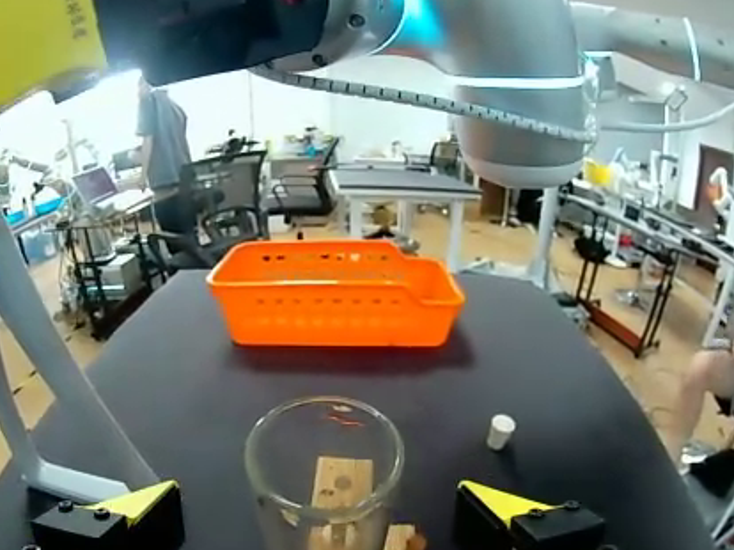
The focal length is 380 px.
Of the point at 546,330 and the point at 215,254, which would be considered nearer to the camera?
the point at 546,330

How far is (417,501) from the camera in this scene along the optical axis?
24.7cm

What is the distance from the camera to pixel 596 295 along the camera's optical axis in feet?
8.940

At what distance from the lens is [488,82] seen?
8.40 inches

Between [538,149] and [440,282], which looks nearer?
[538,149]

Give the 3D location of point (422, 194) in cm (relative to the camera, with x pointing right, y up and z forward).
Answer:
(26.5, 38.3, 173.6)

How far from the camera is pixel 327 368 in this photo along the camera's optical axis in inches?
15.75

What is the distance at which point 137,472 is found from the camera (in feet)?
0.614

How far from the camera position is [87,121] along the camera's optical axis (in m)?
4.204

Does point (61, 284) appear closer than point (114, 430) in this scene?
No

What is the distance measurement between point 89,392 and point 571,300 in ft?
8.305

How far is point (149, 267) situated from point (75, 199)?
2.541ft

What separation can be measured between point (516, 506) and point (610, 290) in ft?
11.560

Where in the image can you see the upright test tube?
(327, 474)

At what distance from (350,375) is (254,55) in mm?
326

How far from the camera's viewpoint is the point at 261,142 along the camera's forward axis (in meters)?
4.587

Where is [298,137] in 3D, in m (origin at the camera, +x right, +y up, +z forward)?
(-0.683, 1.510, 3.849)

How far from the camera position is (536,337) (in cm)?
48.5
